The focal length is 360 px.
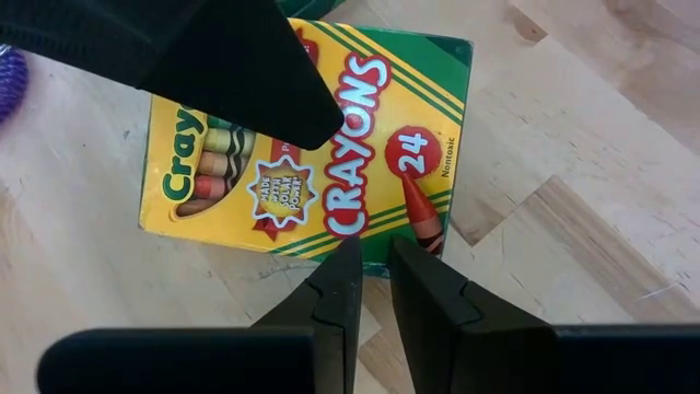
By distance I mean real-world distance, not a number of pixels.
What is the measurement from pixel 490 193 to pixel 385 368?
0.075 meters

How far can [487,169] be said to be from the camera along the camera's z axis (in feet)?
0.454

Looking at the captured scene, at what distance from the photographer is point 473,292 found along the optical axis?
7.0cm

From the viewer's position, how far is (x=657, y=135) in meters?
0.137

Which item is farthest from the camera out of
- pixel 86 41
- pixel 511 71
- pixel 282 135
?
pixel 511 71

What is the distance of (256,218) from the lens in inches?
4.39

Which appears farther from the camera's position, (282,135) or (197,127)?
(197,127)

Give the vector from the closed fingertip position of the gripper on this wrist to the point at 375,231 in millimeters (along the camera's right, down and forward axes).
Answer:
(-2, -8, 0)

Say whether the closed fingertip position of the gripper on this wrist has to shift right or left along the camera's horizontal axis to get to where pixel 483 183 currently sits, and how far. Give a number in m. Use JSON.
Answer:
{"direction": "right", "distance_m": 0.042}

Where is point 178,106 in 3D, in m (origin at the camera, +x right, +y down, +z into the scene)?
(-0.053, -0.028, 0.111)

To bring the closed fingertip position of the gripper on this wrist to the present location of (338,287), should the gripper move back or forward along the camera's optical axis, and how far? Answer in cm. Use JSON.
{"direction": "back", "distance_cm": 3.7}

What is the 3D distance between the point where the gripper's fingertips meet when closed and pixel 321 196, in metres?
0.026

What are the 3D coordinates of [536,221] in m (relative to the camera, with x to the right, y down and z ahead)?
(0.070, 0.010, 0.132)

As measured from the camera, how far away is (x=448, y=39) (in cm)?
10.5

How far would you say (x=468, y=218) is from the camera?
13.4 centimetres

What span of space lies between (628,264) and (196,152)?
15.3 cm

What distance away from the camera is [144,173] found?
112 mm

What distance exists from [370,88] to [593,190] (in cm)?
9.5

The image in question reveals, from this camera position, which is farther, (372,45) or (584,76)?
(584,76)

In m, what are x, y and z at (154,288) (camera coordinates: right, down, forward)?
(-0.074, 0.036, 0.136)

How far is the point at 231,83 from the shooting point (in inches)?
2.69

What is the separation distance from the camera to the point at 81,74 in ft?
0.537

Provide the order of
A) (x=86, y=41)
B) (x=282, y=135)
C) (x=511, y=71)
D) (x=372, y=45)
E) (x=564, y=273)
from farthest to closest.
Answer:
(x=511, y=71)
(x=564, y=273)
(x=372, y=45)
(x=282, y=135)
(x=86, y=41)

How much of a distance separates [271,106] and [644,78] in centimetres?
15.4

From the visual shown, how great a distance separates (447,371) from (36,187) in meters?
0.178

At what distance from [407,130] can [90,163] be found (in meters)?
0.137

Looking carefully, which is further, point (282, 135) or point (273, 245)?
point (273, 245)
